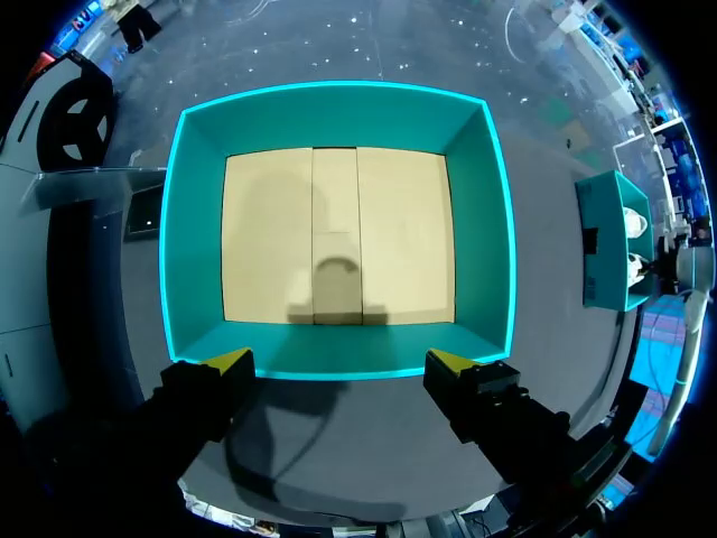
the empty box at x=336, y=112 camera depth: 0.24 metres
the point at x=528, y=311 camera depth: 0.35 metres
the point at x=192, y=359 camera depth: 0.19 metres
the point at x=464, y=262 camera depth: 0.31 metres
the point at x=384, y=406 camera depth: 0.34 metres
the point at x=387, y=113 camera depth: 0.24 metres
